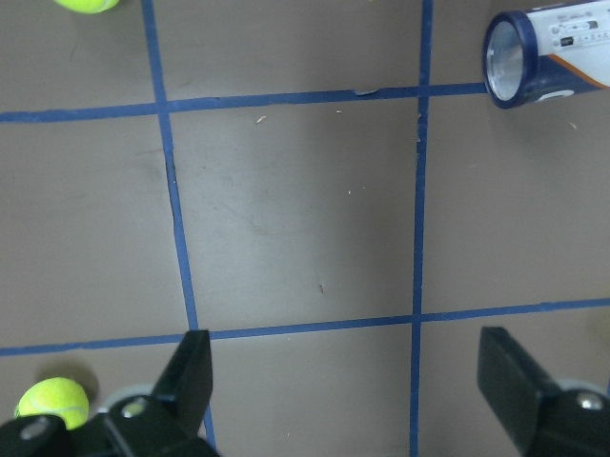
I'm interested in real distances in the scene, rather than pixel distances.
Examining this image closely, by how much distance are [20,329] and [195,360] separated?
1.434 ft

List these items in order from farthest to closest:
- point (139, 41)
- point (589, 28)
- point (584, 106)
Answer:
point (584, 106) → point (139, 41) → point (589, 28)

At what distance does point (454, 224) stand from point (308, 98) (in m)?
0.193

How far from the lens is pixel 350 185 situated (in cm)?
43.4

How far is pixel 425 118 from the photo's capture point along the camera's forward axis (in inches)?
16.48

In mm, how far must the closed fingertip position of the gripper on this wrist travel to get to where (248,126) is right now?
292

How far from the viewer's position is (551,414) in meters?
0.098

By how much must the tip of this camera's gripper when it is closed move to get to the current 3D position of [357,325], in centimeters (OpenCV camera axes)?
(3.8, 6.8, 32.4)

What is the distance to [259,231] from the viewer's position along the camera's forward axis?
0.443 metres

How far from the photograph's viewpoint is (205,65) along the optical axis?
1.286ft

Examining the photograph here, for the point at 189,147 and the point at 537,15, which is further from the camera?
the point at 189,147

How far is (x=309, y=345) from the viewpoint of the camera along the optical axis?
487 millimetres

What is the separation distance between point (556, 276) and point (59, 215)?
511 millimetres

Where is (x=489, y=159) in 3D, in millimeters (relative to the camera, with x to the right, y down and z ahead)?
(172, -66, 434)

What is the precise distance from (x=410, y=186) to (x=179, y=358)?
35.1 centimetres

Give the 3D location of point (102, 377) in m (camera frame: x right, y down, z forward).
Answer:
(-0.228, 0.164, 0.484)

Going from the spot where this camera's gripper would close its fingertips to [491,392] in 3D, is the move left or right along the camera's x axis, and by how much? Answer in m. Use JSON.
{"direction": "right", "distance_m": 0.042}

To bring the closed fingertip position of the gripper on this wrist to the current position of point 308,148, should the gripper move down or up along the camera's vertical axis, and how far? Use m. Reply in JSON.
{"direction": "up", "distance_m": 0.113}

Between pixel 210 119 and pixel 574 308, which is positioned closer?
pixel 210 119

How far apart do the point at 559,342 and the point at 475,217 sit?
0.191m

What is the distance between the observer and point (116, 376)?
0.484 metres

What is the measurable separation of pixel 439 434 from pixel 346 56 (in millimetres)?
444

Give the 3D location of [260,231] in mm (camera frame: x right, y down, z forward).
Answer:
(-52, 5, 443)

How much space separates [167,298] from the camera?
0.459 meters

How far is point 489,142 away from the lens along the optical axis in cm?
42.9

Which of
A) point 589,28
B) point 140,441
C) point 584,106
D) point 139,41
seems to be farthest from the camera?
point 584,106
